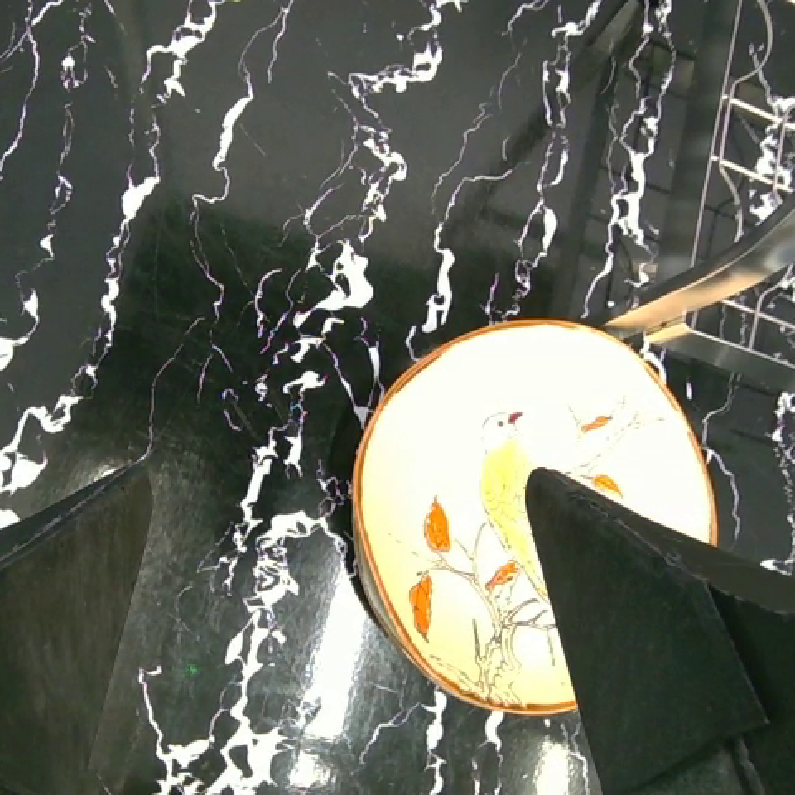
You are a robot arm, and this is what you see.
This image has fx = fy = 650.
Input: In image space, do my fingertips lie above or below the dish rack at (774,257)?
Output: In the picture, the fingertips are below the dish rack at (774,257).
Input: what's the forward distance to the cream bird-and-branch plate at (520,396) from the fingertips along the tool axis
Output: 14.9 centimetres or so.
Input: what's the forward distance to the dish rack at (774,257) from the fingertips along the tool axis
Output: 12.6 centimetres or so.
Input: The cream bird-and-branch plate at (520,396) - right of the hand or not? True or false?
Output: True.
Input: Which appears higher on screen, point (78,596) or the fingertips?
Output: The fingertips are higher in the picture.
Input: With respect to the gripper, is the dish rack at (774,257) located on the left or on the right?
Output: I'm going with right.
